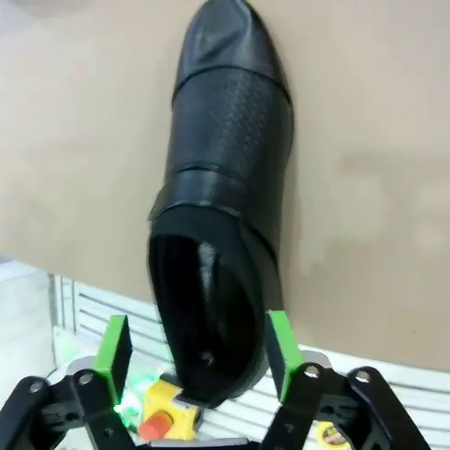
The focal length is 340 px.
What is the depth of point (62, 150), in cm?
33.0
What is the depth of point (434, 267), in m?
0.191
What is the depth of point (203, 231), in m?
0.161
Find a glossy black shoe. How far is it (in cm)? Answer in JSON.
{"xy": [215, 217], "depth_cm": 16.3}
